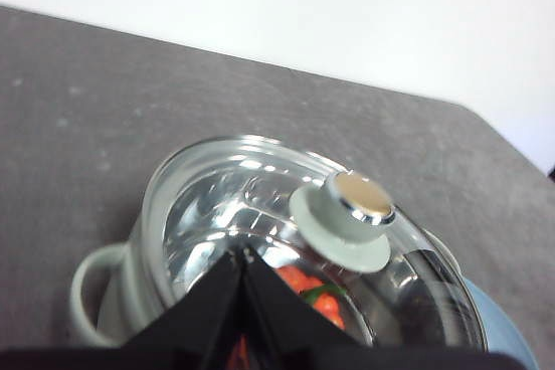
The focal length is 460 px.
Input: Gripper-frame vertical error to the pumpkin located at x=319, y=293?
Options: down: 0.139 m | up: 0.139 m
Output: down: 0.139 m
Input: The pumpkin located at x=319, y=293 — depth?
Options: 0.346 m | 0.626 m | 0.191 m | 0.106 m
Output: 0.346 m
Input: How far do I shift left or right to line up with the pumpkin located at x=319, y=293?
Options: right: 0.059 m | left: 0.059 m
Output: right: 0.059 m
